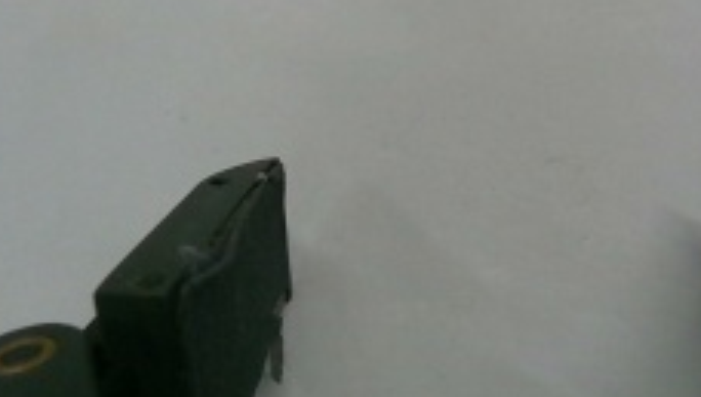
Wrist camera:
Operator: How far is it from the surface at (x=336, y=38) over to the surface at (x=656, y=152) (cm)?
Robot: approx. 6.9 centimetres
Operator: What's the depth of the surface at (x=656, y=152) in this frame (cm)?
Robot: approx. 12.4 centimetres
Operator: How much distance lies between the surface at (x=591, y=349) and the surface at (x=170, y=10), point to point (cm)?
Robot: approx. 11.0 centimetres
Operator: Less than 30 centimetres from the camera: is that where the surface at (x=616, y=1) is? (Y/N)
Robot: Y
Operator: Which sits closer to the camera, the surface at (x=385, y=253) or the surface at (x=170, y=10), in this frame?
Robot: the surface at (x=385, y=253)
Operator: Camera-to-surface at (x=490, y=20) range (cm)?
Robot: approx. 13.9 centimetres
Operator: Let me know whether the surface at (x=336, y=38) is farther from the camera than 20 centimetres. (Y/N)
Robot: N
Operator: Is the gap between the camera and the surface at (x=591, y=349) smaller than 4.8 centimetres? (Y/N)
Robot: N
